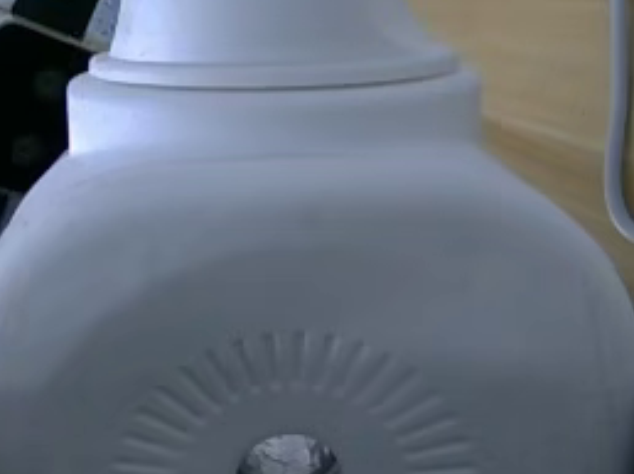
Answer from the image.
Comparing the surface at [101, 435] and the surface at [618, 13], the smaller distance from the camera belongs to the surface at [101, 435].
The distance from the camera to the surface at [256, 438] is 8 cm.
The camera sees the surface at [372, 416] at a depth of 8 cm.
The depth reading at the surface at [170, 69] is 8 cm.
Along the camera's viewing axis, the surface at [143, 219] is 7 cm out.
